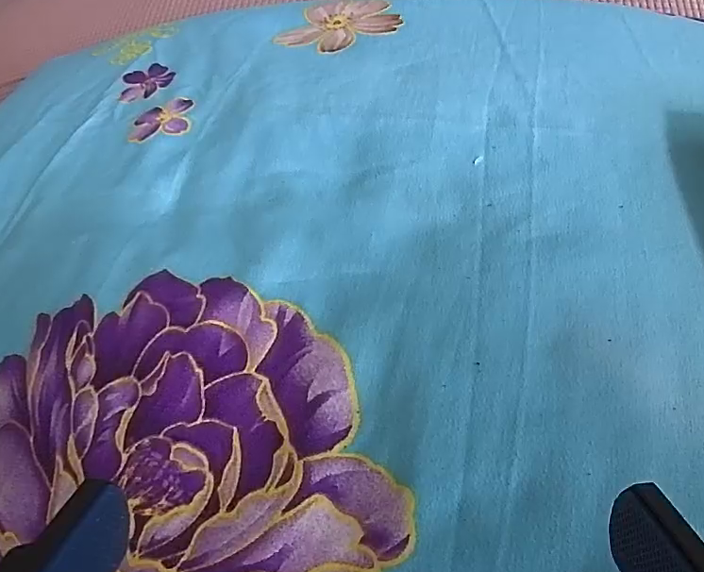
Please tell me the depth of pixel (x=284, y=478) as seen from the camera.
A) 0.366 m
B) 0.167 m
B) 0.167 m
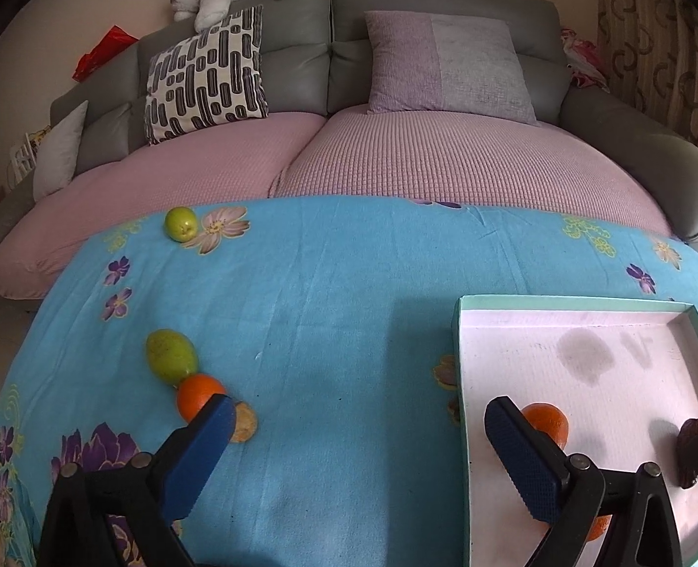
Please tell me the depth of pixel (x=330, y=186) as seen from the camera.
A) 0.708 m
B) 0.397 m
B) 0.397 m
